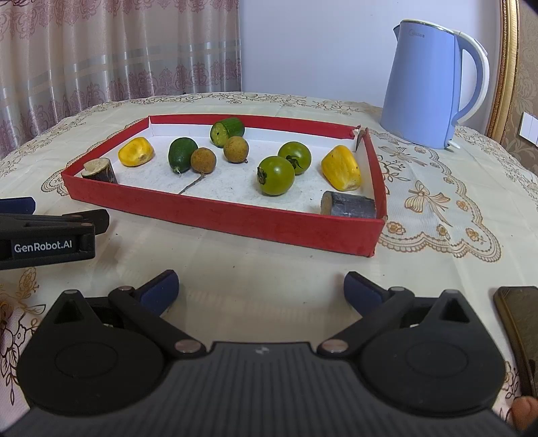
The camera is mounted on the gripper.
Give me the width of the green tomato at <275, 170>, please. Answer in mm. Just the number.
33

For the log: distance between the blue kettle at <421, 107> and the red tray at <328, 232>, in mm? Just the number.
353

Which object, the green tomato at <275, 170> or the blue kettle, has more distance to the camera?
blue kettle

